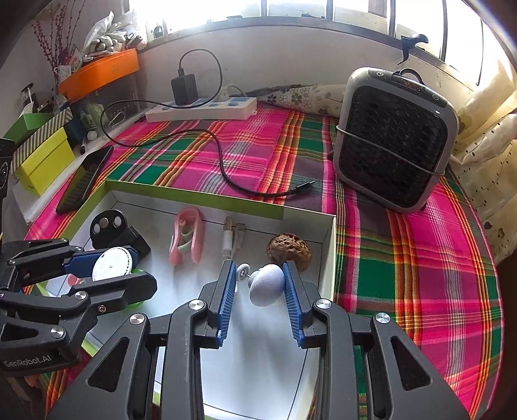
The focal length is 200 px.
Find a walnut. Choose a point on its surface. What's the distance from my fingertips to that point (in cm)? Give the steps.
Where the fingertips would meet: at (258, 271), depth: about 12.9 cm
Walnut: at (289, 249), depth: about 12.8 cm
Forward = object depth - fingertip depth = 12.8 - 12.9 = -0.1 cm
Right of the fingertips: about 2.0 cm
Down from the fingertips: about -1.5 cm
Total distance = sqrt(forward^2 + right^2 + down^2) = sqrt((-0.1)^2 + 2.0^2 + (-1.5)^2) = 2.5 cm
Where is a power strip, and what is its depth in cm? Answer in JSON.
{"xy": [200, 111], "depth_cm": 33.8}
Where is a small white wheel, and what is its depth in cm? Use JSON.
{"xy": [267, 284], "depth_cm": 10.1}
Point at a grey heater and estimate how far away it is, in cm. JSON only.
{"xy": [394, 142], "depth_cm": 13.5}
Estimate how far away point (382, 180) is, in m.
0.163
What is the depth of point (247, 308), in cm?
12.6
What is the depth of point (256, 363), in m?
0.101
